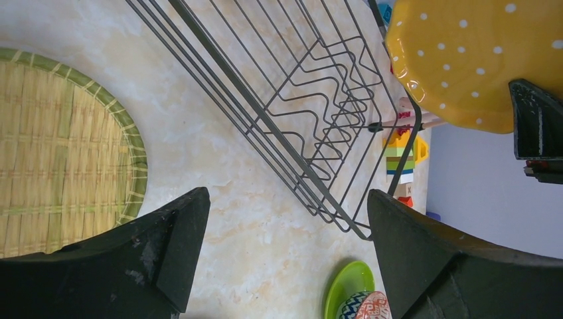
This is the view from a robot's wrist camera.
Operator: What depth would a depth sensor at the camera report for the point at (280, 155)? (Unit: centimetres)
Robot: approximately 38.1 cm
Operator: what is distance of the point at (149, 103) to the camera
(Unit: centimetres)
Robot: approximately 28.6 cm
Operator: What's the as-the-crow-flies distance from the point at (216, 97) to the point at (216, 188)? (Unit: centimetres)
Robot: approximately 10.7 cm
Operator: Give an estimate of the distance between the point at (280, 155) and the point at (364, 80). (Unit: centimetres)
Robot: approximately 28.3 cm
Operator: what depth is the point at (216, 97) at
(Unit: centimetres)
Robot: approximately 33.8 cm
